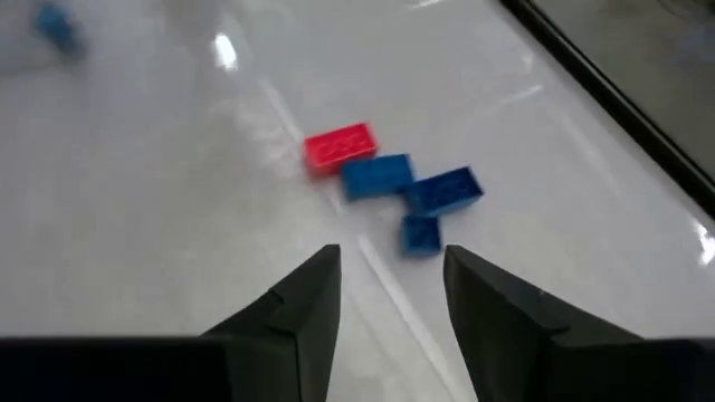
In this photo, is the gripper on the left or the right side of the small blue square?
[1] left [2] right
[1] left

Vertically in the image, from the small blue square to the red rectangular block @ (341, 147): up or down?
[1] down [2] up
[2] up

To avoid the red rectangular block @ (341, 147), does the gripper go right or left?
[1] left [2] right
[2] right

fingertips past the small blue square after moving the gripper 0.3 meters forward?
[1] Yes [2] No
[1] Yes

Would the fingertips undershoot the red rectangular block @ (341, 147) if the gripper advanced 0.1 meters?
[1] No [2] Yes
[2] Yes

